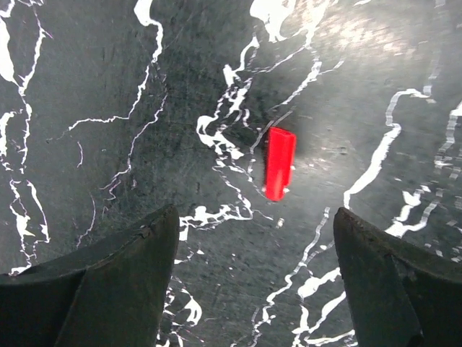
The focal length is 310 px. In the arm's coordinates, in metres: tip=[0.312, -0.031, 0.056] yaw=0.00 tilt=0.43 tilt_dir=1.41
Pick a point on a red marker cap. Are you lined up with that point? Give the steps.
Red marker cap: at (281, 139)
Going straight down, the gripper lands at: (251, 179)
Error right in the picture: about 0.016 m
Error up in the picture: about 0.028 m
Picture right, in the arm's axes = (cos(yaw), sin(yaw)) = (cos(0.00), sin(0.00)) = (1.000, 0.000)
Picture up, in the arm's axes = (-sin(yaw), cos(yaw)) = (0.000, 1.000)
Move = error right * picture right + error up * picture up = 0.016 * (1.000, 0.000) + 0.028 * (0.000, 1.000) = (0.016, 0.028) m
Target = tip + move = (0.312, -0.031) + (0.016, 0.028) = (0.328, -0.003) m
Length of the move = sqrt(0.016^2 + 0.028^2) = 0.032 m
Lined up (within 0.02 m)? 0.032 >= 0.02, so no
